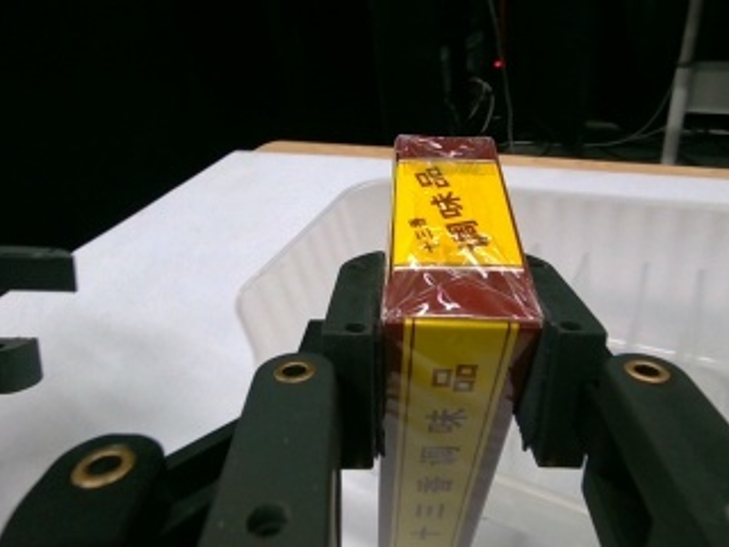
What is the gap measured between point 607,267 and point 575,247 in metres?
0.02

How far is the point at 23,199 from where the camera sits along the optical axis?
1.04 metres

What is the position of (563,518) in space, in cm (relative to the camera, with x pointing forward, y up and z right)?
(17.6, -9.0, 7.3)

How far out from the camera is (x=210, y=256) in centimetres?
46.7

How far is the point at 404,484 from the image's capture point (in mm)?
104

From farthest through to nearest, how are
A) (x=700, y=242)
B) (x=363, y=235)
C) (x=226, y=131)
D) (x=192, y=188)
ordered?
(x=226, y=131), (x=192, y=188), (x=363, y=235), (x=700, y=242)

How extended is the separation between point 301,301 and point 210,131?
4.005 ft

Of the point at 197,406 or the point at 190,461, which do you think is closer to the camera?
the point at 190,461

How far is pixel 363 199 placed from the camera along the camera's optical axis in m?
0.30

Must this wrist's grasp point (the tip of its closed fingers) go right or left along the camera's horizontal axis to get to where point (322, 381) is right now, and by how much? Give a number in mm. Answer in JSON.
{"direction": "left", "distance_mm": 22}

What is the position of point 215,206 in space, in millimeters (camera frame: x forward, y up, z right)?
(555, 74, -163)

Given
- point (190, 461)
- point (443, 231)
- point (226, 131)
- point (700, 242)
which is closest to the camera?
point (190, 461)

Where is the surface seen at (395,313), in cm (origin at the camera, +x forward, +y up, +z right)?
(7.7, -0.6, 0.5)

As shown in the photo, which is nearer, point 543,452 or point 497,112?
point 543,452

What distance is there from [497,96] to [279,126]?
930mm

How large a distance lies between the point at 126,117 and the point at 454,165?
48.92 inches

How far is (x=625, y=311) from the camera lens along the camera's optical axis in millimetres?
253

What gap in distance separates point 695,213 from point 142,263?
451 mm

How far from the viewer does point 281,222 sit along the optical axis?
1.613 feet

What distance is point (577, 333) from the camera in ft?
0.24

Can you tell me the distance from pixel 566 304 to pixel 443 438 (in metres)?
0.03

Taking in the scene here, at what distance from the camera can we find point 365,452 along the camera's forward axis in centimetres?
8.2

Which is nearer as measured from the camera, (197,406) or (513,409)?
(513,409)

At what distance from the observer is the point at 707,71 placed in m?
1.36

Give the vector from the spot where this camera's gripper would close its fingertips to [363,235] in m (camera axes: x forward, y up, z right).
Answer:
(0.201, 0.030, -0.017)

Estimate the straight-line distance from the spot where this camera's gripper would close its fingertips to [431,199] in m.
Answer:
0.02

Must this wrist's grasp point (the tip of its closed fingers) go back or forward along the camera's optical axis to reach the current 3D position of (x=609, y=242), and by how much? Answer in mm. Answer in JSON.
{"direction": "forward", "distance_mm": 132}
